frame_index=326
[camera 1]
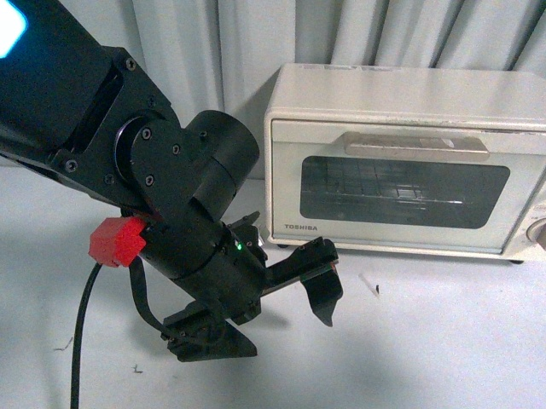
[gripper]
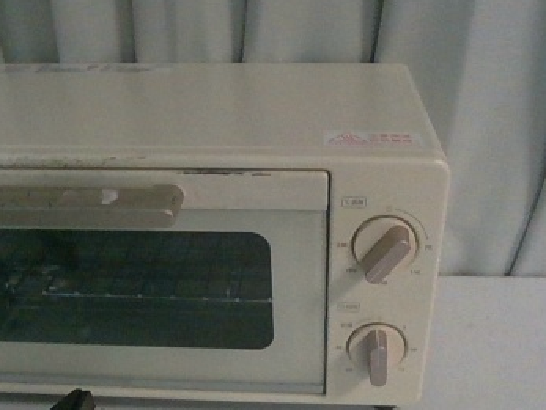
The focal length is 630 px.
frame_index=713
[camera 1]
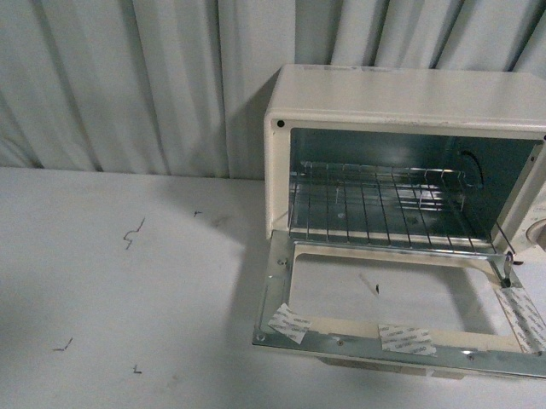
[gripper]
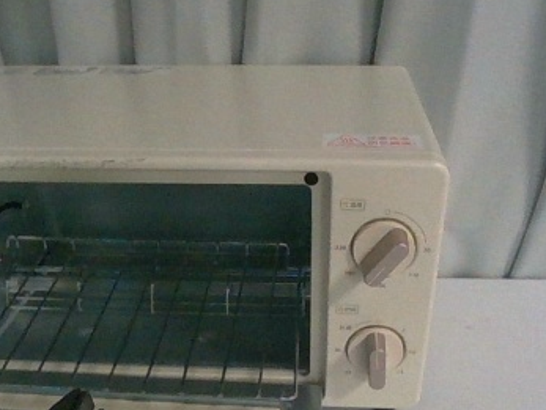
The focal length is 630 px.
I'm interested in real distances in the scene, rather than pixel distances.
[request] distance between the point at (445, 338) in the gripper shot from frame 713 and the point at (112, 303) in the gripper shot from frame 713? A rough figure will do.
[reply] 0.28 meters
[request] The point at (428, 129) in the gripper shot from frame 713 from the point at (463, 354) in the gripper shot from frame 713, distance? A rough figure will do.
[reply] 0.22 meters
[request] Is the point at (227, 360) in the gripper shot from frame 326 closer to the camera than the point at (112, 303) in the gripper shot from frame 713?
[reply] yes
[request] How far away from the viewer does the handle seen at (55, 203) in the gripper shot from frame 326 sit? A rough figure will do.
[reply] 0.33 meters
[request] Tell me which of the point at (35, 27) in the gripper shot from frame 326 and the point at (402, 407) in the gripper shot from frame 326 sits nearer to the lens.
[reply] the point at (402, 407) in the gripper shot from frame 326
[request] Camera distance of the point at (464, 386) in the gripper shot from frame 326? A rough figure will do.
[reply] 0.47 meters
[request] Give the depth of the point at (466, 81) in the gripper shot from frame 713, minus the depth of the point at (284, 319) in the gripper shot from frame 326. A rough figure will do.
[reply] 0.12 meters
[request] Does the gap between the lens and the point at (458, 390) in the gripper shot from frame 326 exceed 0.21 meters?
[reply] yes
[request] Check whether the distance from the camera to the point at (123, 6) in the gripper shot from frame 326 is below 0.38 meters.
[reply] no
